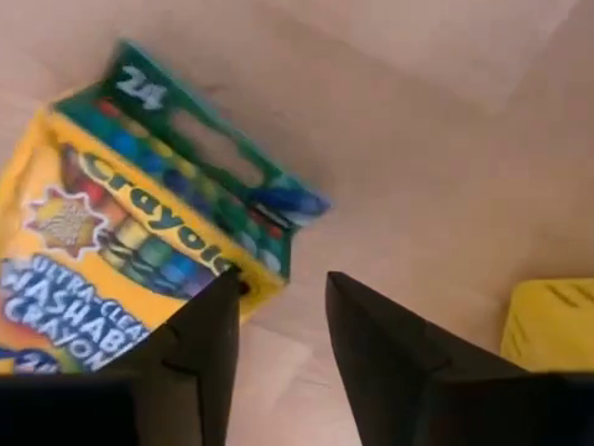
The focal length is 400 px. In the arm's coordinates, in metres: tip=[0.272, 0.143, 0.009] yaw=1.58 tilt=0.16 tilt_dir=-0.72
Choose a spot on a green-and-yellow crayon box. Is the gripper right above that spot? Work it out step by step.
Green-and-yellow crayon box: at (103, 248)
Where the gripper would land: (288, 289)
Error right in the picture ≈ -0.050 m
Error up in the picture ≈ 0.010 m
Picture right, in the arm's axes = (cos(yaw), sin(yaw)) = (cos(1.58), sin(1.58)) = (-0.009, 1.000)
Picture up, in the arm's axes = (-sin(yaw), cos(yaw)) = (-1.000, -0.009)
Move = error right × picture right + error up × picture up = -0.050 × (-0.009, 1.000) + 0.010 × (-1.000, -0.009) = (-0.010, -0.050) m
Goal = tip + move = (0.272, 0.143) + (-0.010, -0.050) = (0.262, 0.093) m
Distance to move = √((-0.010)² + (-0.050)²) = 0.051 m
Lined up (within 0.02 m)? 0.051 ≥ 0.02, so no
